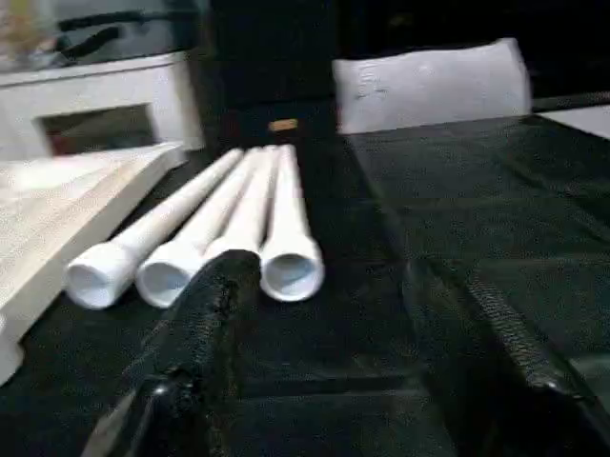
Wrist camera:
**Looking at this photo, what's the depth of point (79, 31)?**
Around 0.705 metres.

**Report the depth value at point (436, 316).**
Around 0.085 metres.

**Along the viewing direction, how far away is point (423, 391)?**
Around 0.226 metres.

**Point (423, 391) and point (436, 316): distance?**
Around 0.166 metres.

